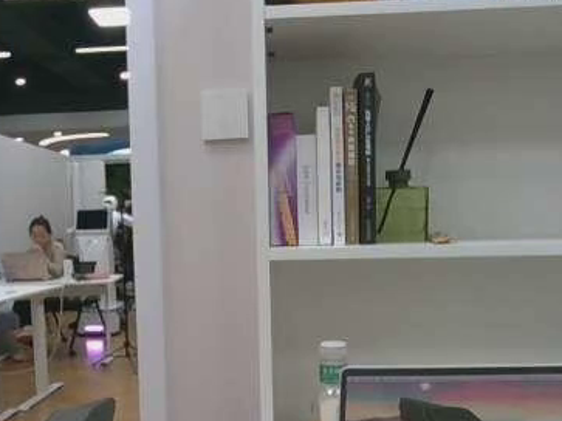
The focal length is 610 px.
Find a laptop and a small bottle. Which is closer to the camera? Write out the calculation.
Laptop: at (27, 265), depth ≈ 455.8 cm
Small bottle: at (333, 353), depth ≈ 88.8 cm
Depths: 88.8 < 455.8
Closer to the camera: small bottle
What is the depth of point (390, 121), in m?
1.09
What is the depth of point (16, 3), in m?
5.28
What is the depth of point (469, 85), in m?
1.07
